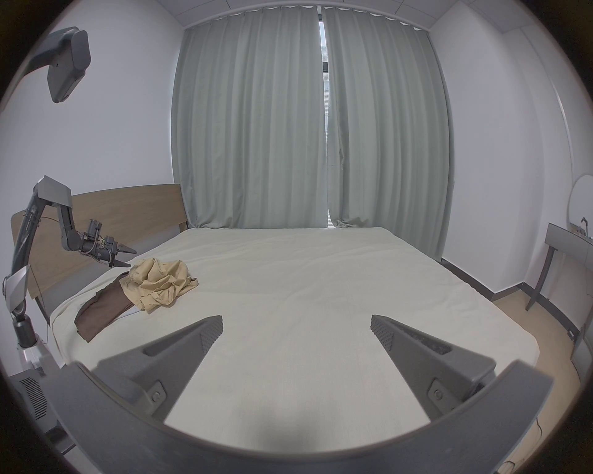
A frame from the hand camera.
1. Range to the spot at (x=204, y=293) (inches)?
21.5
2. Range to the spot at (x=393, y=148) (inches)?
46.9
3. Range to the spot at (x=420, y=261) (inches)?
29.5
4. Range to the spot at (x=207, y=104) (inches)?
44.1
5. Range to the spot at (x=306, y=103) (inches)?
44.5
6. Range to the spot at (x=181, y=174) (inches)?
51.4
